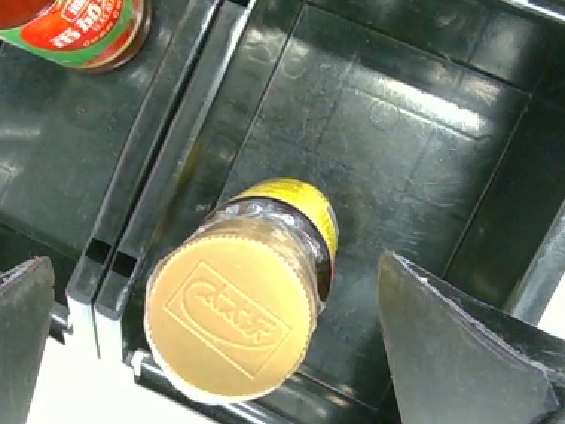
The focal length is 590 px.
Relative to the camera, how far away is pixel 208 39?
17.2cm

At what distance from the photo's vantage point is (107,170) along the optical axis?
25.5 cm

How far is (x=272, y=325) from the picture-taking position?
0.10 meters

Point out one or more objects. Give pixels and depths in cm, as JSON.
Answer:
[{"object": "gold-capped jar", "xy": [231, 308], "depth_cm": 9.8}]

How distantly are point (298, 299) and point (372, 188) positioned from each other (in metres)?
0.15

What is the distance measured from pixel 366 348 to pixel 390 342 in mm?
111

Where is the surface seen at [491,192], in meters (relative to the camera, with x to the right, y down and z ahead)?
(0.081, -0.008, 0.237)

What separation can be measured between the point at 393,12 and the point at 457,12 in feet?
0.10

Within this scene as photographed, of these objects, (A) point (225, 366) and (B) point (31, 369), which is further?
(B) point (31, 369)

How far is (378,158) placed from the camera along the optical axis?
24.6 centimetres

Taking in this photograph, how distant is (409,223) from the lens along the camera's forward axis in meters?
0.25

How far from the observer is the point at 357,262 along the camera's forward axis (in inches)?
9.78

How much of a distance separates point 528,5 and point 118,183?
0.416ft

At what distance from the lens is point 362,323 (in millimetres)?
250

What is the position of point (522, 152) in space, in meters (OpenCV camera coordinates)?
(0.087, -0.022, 0.222)

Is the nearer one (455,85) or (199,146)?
(199,146)

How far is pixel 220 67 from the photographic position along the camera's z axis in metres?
0.17
